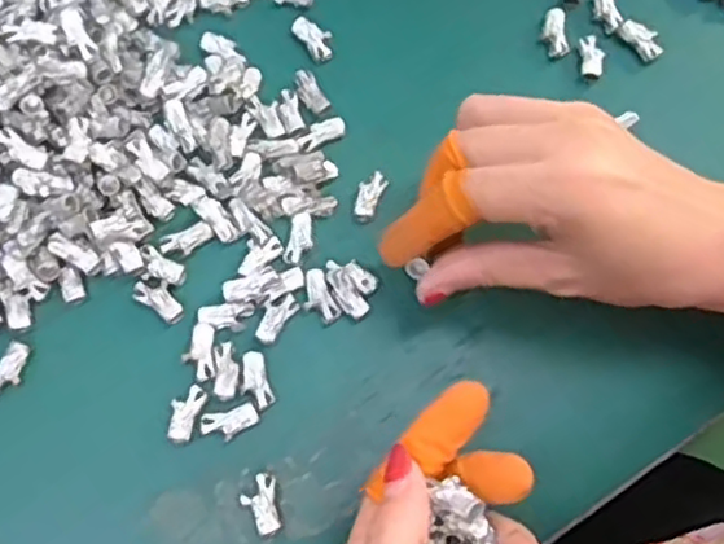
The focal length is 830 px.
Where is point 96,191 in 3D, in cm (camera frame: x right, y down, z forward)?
(-11.0, -3.4, 33.9)

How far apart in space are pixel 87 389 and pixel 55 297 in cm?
4.1

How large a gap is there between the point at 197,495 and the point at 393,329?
0.337 ft

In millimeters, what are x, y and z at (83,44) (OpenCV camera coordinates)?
(-115, -94, 335)

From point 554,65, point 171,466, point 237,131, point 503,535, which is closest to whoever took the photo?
point 503,535

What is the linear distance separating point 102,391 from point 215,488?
0.059 metres

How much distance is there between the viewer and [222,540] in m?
0.316

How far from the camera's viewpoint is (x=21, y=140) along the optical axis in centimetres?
32.6

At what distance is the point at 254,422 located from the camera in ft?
1.070

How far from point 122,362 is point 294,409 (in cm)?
7.2

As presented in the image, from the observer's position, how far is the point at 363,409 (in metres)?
0.339

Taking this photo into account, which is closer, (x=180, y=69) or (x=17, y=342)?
(x=17, y=342)

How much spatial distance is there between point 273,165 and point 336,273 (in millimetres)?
57

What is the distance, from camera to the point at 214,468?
1.058 ft

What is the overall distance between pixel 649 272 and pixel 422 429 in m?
0.099

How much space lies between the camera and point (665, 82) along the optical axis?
40.7 cm

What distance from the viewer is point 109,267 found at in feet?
1.104

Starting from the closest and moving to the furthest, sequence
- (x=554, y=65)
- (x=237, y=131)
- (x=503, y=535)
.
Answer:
(x=503, y=535) < (x=237, y=131) < (x=554, y=65)

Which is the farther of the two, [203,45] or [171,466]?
[203,45]

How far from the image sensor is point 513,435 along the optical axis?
34.5 centimetres

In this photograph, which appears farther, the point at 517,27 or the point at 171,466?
the point at 517,27

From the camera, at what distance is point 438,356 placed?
348 millimetres

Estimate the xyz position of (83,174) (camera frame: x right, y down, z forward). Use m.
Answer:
(-0.116, -0.041, 0.338)
